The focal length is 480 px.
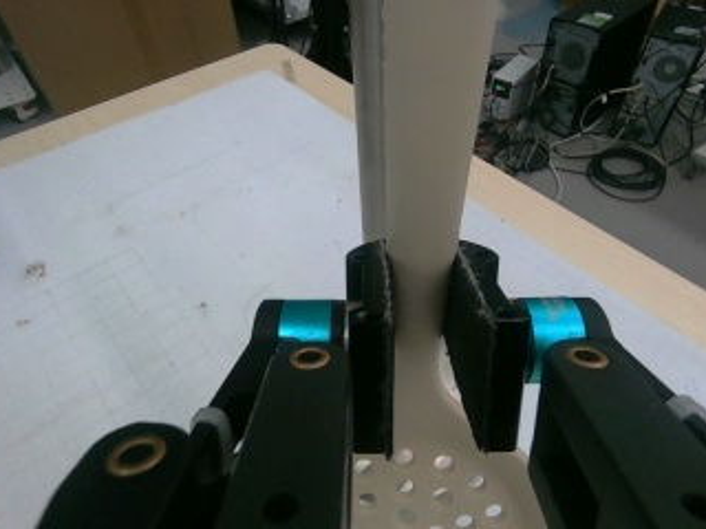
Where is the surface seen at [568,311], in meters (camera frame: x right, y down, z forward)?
(0.036, 0.008, 0.080)

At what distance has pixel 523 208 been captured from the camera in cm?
43.9

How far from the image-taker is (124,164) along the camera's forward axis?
50.1cm

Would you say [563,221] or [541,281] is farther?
[563,221]

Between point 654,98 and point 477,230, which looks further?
point 654,98

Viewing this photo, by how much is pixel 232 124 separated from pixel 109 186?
148 mm

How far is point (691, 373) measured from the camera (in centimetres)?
31.2

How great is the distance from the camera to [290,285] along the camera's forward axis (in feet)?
1.256

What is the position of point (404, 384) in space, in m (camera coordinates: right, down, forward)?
(0.013, 0.030, 0.121)

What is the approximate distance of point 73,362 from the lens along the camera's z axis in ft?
1.130

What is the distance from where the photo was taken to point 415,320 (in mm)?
108

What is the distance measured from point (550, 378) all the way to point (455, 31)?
0.051m

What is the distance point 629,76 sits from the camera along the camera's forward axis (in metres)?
1.517

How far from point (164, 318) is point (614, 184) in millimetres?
1425

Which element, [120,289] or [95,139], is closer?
[120,289]

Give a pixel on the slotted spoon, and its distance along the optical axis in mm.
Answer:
[429, 142], 79 mm

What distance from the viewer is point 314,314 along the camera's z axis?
0.084 meters

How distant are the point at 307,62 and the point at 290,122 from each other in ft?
0.584
